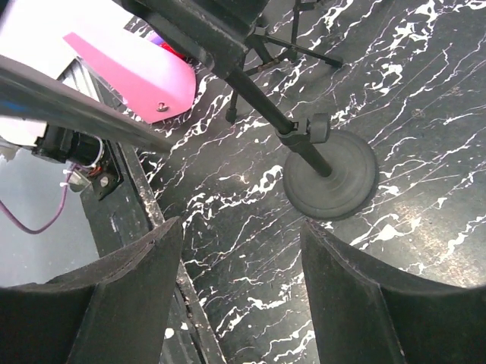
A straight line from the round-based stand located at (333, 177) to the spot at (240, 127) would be 0.17m long.
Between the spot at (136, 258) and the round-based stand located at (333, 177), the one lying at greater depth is the round-based stand located at (333, 177).
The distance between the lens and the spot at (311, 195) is 0.35m.
